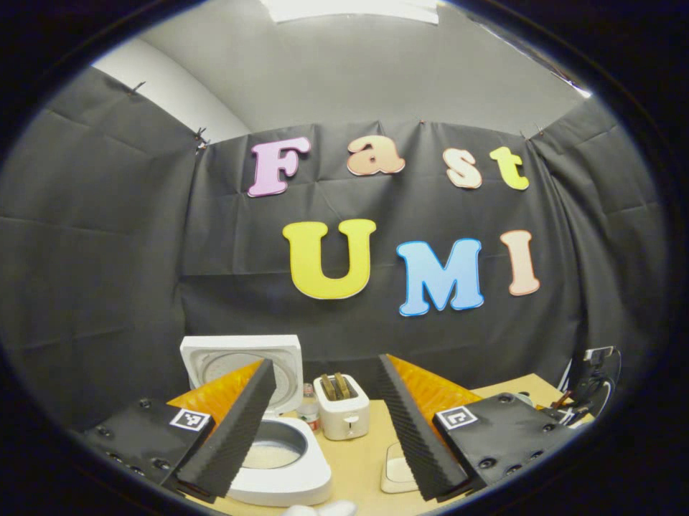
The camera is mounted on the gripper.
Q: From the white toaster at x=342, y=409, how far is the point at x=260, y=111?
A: 338.6cm
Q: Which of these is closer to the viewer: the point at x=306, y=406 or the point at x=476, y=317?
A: the point at x=306, y=406
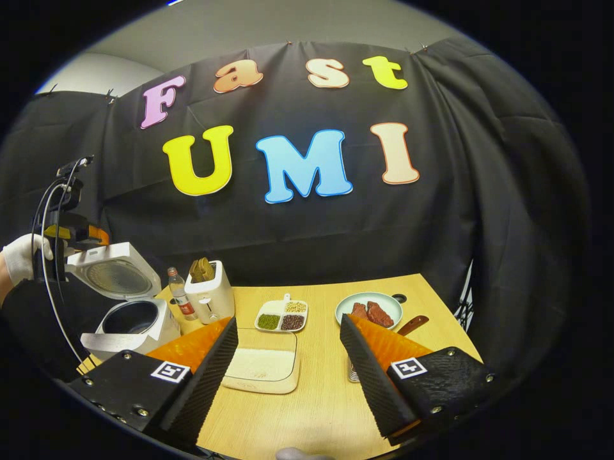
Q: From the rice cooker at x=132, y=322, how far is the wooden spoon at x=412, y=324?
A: 72.8cm
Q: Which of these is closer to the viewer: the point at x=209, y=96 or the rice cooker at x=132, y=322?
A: the rice cooker at x=132, y=322
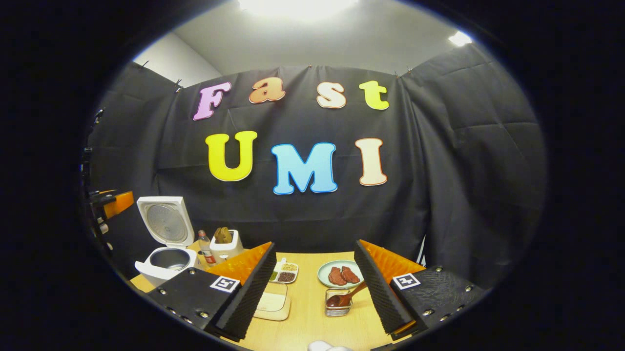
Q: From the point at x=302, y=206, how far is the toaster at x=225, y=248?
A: 46.6cm
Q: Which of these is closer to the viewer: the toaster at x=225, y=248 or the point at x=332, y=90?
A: the toaster at x=225, y=248
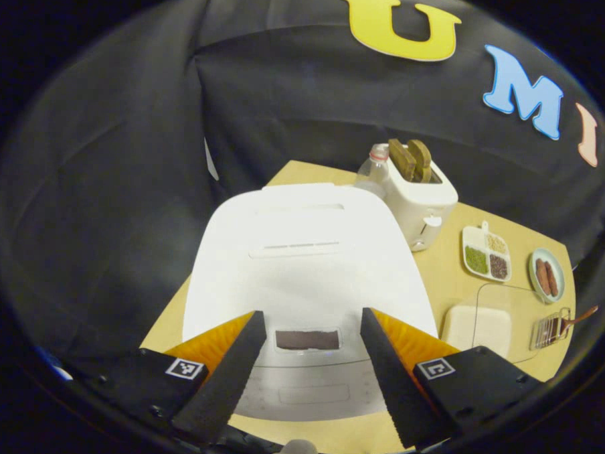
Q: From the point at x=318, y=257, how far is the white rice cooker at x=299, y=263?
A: 2.0cm
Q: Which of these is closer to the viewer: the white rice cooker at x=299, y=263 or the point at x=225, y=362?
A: the point at x=225, y=362
